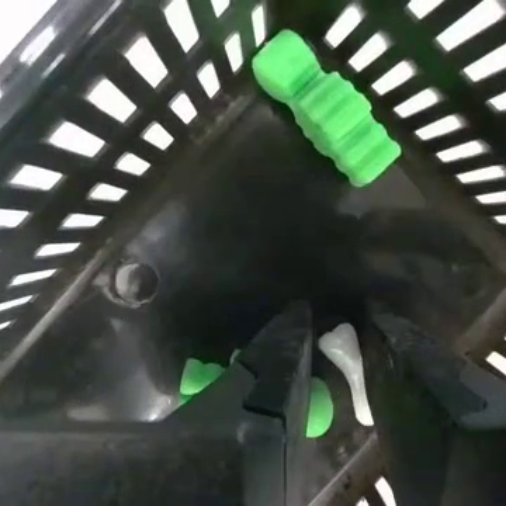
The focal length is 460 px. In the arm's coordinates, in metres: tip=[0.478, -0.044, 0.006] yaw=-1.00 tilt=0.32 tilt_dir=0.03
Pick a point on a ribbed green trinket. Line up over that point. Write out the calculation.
Ribbed green trinket: pixel (325, 104)
Where the gripper would land: (345, 327)
Offset right in the picture ≈ -0.009 m
Offset up in the picture ≈ 0.047 m
Picture right, in the arm's axes = (cos(yaw), sin(yaw)) = (cos(-1.00), sin(-1.00)) = (0.540, -0.841)
Picture up, in the arm's axes = (-sin(yaw), cos(yaw)) = (0.841, 0.540)
Move = offset right · picture right + offset up · picture up = -0.009 · (0.540, -0.841) + 0.047 · (0.841, 0.540) = (0.035, 0.033) m
Goal = tip + move = (0.478, -0.044) + (0.035, 0.033) = (0.513, -0.011) m
Distance to move = √(0.035² + 0.033²) = 0.048 m
Lined up before moving (within 0.02 m)? 0.048 ≥ 0.02, so no
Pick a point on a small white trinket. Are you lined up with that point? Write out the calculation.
Small white trinket: pixel (342, 364)
Where the gripper would land: (345, 327)
Offset right in the picture ≈ -0.001 m
Offset up in the picture ≈ -0.008 m
Picture right, in the arm's axes = (cos(yaw), sin(yaw)) = (cos(-1.00), sin(-1.00)) = (0.540, -0.841)
Picture up, in the arm's axes = (-sin(yaw), cos(yaw)) = (0.841, 0.540)
Move = offset right · picture right + offset up · picture up = -0.001 · (0.540, -0.841) + (-0.008) · (0.841, 0.540) = (-0.007, -0.003) m
Goal = tip + move = (0.478, -0.044) + (-0.007, -0.003) = (0.471, -0.047) m
Distance to move = √((-0.007)² + (-0.003)²) = 0.008 m
Lined up (within 0.02 m)? 0.008 < 0.02, so yes
